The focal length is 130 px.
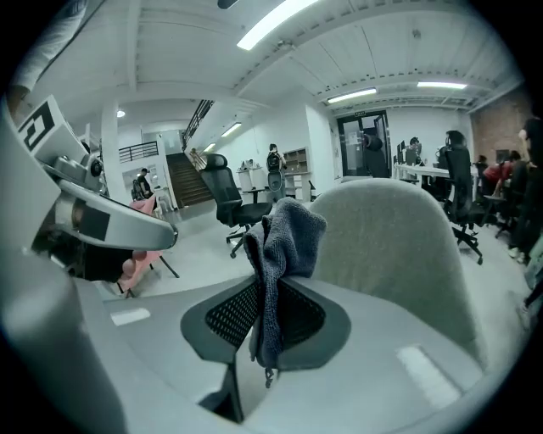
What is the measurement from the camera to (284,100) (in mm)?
2670

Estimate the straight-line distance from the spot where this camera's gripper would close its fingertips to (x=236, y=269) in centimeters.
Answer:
122.3

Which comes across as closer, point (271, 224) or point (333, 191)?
point (271, 224)

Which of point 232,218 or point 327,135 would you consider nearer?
point 232,218

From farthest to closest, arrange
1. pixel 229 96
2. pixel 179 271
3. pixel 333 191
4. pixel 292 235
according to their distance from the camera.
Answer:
pixel 229 96
pixel 179 271
pixel 333 191
pixel 292 235

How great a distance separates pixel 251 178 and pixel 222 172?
261.2 cm

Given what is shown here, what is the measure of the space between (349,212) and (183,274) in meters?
1.576

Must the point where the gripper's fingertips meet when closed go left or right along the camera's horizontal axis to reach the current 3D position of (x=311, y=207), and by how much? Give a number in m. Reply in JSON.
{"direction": "right", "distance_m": 0.101}

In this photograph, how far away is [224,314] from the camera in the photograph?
65 millimetres

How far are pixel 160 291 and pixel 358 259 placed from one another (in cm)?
157.8

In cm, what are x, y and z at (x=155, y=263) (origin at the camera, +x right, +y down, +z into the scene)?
(-155.6, 70.1, 135.3)

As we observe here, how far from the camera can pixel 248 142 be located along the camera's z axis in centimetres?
406.4

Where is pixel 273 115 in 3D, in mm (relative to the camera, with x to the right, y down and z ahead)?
(128, -2679, 3061)

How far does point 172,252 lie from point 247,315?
2140mm

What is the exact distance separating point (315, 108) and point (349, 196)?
3885mm

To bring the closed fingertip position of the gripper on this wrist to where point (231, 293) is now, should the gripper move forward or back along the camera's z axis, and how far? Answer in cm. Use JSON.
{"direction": "back", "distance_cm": 3.5}

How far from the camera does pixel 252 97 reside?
248.2cm

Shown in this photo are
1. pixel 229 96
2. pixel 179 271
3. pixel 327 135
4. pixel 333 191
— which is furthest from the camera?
pixel 327 135

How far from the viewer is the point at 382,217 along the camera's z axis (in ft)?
0.635

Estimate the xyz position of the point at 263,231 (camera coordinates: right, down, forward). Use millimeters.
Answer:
(-4, 15, 100)

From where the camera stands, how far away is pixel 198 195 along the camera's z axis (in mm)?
4120

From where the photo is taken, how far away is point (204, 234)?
6.793ft

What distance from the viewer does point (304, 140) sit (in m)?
2.775

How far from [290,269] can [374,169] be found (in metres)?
1.499

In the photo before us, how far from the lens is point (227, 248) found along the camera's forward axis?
154.9 cm

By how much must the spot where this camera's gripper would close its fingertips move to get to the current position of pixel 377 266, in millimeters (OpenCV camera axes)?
(226, 57, 96)
